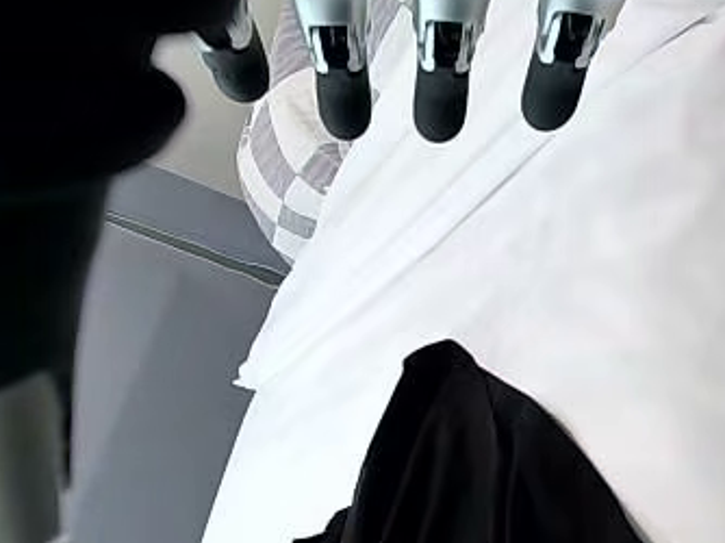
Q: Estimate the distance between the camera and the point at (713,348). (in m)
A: The camera depth at the point at (713,348) is 0.236 meters.
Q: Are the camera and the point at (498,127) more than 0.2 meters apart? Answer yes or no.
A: yes
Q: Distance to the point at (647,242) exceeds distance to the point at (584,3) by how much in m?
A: Along the optical axis, the point at (647,242) is offset behind the point at (584,3) by 0.160 meters.
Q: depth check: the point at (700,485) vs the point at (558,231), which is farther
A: From the camera's viewpoint, the farther of the point at (700,485) and the point at (558,231) is the point at (558,231).
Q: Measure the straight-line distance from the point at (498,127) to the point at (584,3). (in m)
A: The distance from the point at (498,127) to the point at (584,3) is 0.371 meters.
